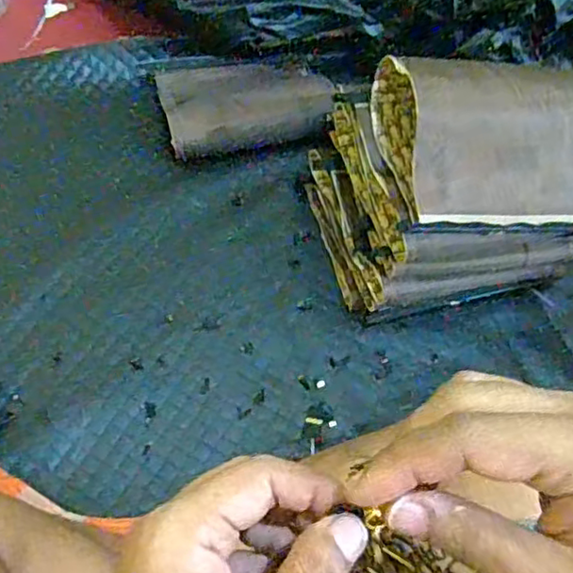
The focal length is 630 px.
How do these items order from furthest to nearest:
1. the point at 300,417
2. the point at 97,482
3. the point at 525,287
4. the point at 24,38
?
the point at 24,38
the point at 525,287
the point at 300,417
the point at 97,482

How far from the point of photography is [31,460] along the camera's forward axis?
622 mm

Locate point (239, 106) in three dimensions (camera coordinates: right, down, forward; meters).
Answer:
(-0.067, -0.254, 0.886)

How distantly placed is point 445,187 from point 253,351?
278mm

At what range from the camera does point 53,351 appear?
69.3 centimetres

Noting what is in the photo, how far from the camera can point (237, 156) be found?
87.8 cm

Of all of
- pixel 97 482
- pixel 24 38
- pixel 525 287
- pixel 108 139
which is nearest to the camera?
pixel 97 482

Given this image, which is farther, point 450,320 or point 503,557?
point 450,320

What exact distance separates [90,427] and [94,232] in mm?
268

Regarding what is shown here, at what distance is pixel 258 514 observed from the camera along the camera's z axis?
0.766 ft

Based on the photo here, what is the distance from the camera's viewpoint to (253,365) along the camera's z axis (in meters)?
0.717

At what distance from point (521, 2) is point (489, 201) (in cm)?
43.3

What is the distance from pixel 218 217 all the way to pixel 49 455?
0.370 m

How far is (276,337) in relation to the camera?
0.742 meters

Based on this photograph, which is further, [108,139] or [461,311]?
[108,139]

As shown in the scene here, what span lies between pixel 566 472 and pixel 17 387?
1.939ft

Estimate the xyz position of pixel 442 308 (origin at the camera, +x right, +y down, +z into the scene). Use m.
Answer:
(0.175, 0.025, 0.732)

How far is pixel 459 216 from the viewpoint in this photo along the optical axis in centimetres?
64.2

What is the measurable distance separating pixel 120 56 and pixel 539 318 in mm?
705

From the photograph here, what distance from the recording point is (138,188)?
84.7 centimetres

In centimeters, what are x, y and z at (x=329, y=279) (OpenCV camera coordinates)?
(5.2, -0.9, 78.4)

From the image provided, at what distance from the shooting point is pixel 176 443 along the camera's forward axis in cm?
65.3

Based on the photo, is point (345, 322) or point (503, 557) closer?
point (503, 557)
